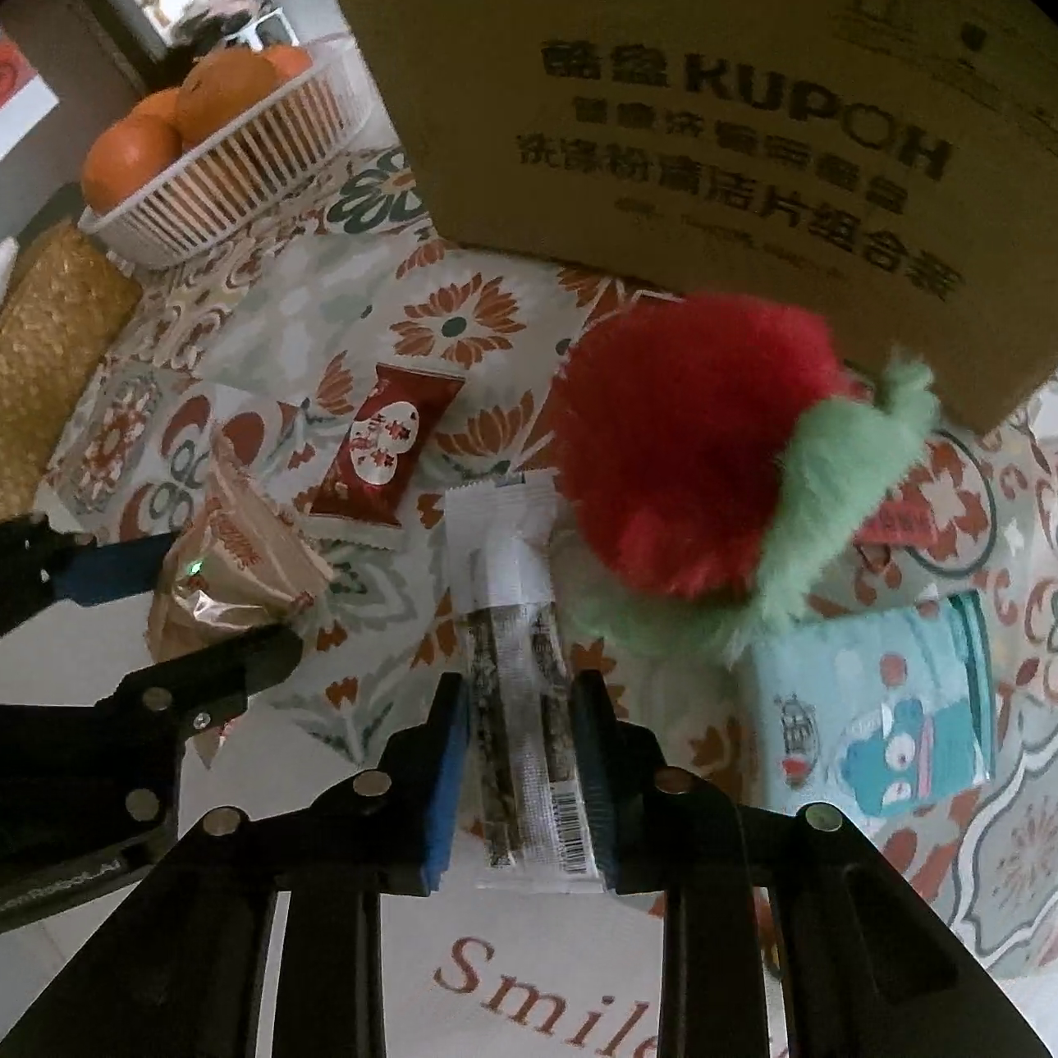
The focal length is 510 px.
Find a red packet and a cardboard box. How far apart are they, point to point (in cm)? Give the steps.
Red packet: pixel (371, 470), depth: about 14.3 cm
Cardboard box: pixel (804, 181), depth: about 8.5 cm
Offset across the image: about 13.4 cm
Depth offset = 14.3 - 8.5 = 5.8 cm
Distance = sqrt(offset across the image^2 + depth offset^2) = sqrt(13.4^2 + 5.8^2) = 14.6 cm
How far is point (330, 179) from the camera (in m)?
0.24
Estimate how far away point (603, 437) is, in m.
0.10
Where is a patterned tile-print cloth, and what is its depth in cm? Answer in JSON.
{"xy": [262, 341], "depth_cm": 20.0}
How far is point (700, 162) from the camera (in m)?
0.10
